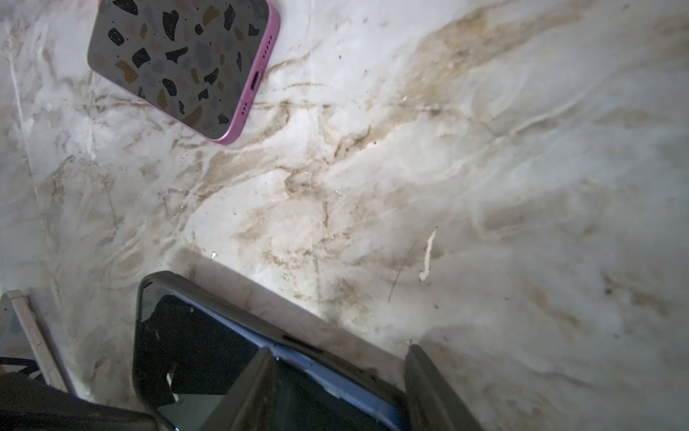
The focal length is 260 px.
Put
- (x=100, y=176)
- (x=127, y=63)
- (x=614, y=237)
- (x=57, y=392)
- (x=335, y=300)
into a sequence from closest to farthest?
(x=614, y=237) → (x=335, y=300) → (x=57, y=392) → (x=127, y=63) → (x=100, y=176)

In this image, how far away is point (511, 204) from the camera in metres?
0.088

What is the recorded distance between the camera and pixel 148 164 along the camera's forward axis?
0.163 metres

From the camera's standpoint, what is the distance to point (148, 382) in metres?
0.138

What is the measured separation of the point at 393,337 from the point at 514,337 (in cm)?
4.1

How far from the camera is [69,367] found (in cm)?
19.1

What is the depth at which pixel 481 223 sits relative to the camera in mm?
91

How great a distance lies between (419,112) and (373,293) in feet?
0.229

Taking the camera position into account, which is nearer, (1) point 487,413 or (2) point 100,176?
(1) point 487,413

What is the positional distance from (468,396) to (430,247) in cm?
5.0

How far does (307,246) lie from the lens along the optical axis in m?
0.117

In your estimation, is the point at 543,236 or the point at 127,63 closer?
the point at 543,236

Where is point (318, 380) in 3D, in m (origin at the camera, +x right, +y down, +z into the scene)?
(-0.010, 0.057, 0.096)

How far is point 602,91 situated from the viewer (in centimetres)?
8.0

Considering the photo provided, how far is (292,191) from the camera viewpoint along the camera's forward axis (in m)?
0.121

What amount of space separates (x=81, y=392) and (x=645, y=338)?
309 mm

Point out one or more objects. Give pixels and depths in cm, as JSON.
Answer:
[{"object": "pink phone", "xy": [184, 56], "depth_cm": 14.2}]

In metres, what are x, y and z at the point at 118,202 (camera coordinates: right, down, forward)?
(-0.155, -0.009, 0.174)
